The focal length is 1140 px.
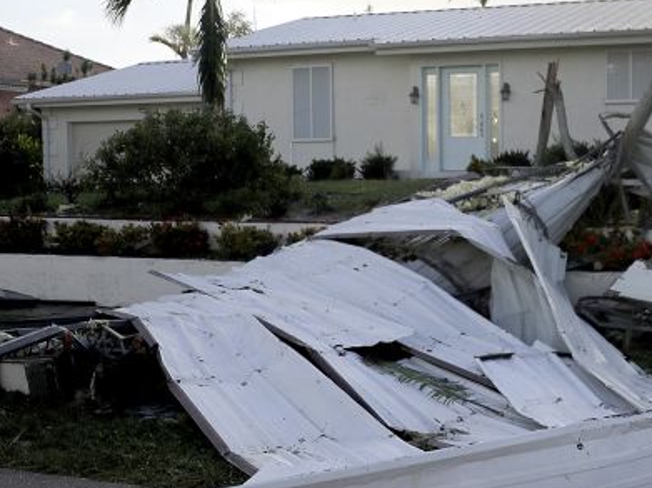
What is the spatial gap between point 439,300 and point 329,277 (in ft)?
3.07

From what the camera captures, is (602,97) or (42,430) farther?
(602,97)

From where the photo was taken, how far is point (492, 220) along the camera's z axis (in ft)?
34.9

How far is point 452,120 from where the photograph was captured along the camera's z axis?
21.6m

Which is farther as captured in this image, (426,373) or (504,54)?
(504,54)

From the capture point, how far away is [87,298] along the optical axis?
12.7 meters

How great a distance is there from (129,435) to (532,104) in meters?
15.1

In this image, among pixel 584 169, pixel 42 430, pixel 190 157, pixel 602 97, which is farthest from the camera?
pixel 602 97

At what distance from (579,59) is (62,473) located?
16107 mm

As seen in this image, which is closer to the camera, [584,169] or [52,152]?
[584,169]

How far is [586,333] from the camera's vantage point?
28.8 feet

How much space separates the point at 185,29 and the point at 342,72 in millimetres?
20285

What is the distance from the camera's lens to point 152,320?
7.87m

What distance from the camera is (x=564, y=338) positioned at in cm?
845

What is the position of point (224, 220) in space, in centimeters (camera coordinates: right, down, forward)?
(-120, -28, 1375)

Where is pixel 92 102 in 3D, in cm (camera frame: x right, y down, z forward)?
(-533, -326, 2682)

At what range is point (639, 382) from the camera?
7852 mm

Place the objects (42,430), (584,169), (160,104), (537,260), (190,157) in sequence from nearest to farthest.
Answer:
(42,430)
(537,260)
(584,169)
(190,157)
(160,104)

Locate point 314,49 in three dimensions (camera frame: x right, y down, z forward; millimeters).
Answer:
(-210, -3830, 22444)

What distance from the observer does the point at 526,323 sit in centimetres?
913

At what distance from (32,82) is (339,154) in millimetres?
15323

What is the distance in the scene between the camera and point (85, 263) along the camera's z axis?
1272cm

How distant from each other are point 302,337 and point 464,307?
1.69 meters
